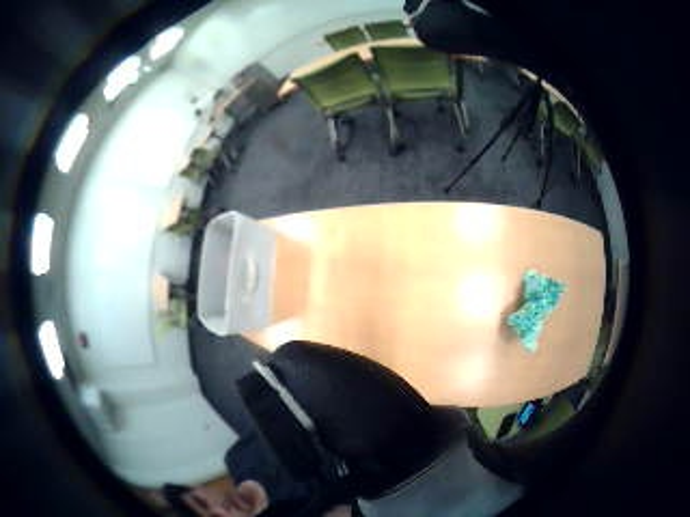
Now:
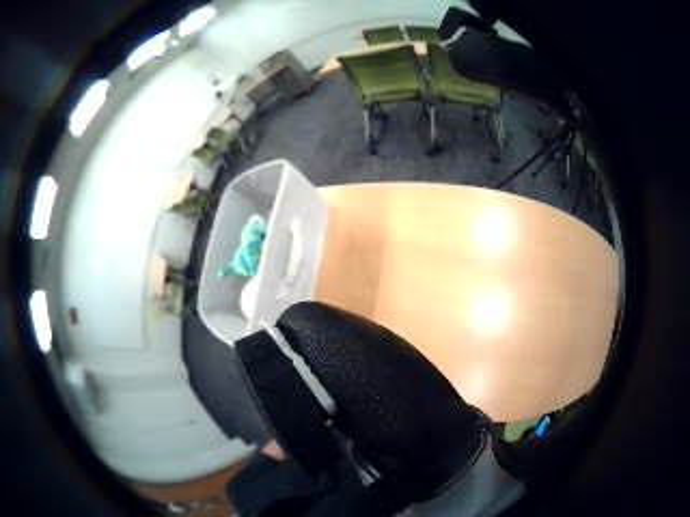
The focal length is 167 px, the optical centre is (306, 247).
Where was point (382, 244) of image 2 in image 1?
[311, 260]
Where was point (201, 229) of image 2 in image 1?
[197, 245]
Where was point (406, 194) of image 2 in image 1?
[327, 220]
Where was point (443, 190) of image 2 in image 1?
[354, 213]
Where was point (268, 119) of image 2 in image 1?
[248, 132]
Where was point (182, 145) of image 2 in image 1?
[168, 167]
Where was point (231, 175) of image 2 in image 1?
[218, 191]
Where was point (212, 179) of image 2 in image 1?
[201, 197]
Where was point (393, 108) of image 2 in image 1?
[358, 112]
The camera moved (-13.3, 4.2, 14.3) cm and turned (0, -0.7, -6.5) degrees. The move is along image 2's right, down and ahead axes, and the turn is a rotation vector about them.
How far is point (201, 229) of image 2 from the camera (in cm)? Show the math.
Match in image 1: (197, 245)
Lens distortion: too large to triangulate
Estimated depth ≈ 225.0 cm
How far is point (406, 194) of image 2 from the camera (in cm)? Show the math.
Match in image 1: (327, 220)
Lens distortion: too large to triangulate
Estimated depth ≈ 29.9 cm
